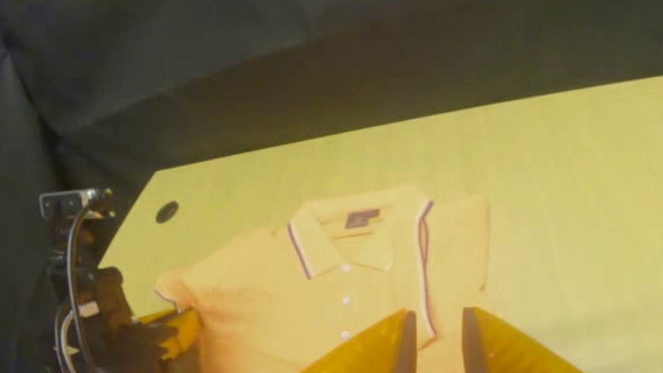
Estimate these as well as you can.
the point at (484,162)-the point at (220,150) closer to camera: the point at (484,162)
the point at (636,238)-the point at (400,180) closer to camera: the point at (636,238)
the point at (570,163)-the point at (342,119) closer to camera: the point at (570,163)
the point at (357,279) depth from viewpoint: 0.386 metres
